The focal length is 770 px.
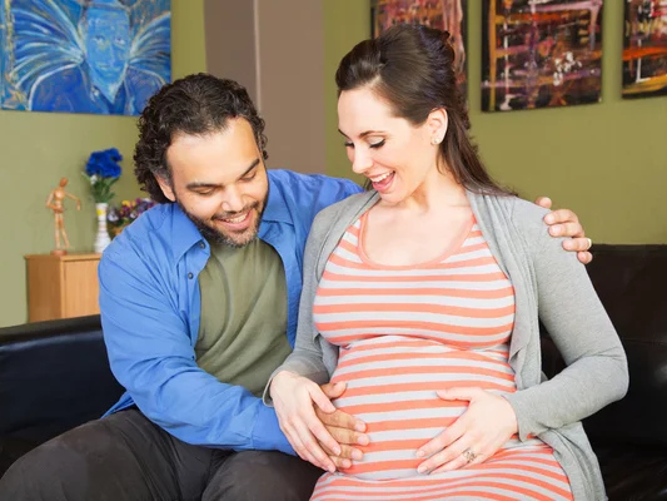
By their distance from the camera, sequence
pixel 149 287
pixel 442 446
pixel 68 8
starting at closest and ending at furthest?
1. pixel 442 446
2. pixel 149 287
3. pixel 68 8

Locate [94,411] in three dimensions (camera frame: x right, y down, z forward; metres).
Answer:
(-0.71, 0.48, 2.30)

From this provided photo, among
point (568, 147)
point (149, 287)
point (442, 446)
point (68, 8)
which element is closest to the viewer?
point (442, 446)

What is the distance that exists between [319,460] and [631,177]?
9.75ft

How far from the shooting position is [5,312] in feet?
15.7

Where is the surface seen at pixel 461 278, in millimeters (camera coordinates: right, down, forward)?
(237, 52, 1435)

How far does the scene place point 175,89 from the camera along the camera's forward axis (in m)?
1.85

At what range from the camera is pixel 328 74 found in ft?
16.9

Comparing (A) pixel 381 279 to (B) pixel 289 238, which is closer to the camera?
(A) pixel 381 279

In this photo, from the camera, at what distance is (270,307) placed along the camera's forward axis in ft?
6.09

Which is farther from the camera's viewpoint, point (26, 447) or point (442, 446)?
point (26, 447)

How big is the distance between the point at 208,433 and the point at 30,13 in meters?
3.95

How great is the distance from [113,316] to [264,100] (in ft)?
7.02

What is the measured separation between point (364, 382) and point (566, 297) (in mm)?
405

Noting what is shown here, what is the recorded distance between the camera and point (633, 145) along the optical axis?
384 centimetres

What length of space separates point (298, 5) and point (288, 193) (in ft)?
7.41

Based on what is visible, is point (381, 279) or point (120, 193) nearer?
point (381, 279)

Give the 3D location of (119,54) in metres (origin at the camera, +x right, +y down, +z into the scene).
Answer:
(-1.43, -1.31, 5.16)

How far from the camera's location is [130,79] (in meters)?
5.23

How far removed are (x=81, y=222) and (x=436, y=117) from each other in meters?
3.97

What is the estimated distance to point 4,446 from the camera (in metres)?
2.06

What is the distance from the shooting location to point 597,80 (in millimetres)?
3911

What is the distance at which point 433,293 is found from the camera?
143 cm
